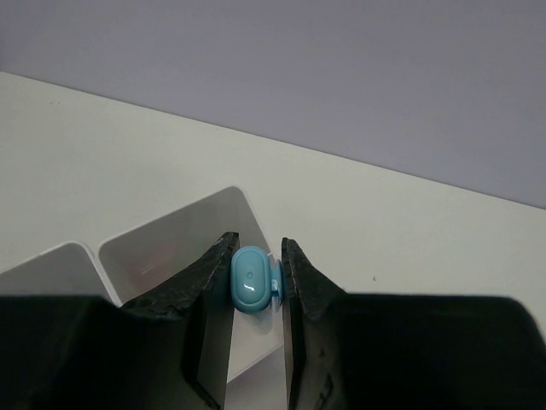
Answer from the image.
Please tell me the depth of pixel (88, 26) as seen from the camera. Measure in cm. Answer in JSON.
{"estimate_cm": 33.0}
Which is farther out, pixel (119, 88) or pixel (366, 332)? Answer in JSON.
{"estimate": "pixel (119, 88)"}
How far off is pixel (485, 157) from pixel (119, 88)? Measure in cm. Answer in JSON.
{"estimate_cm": 42.6}
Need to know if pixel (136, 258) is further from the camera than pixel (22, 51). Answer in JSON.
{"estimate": false}
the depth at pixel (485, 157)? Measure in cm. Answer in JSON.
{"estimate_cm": 36.5}
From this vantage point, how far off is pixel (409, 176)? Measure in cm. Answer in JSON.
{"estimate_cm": 41.2}
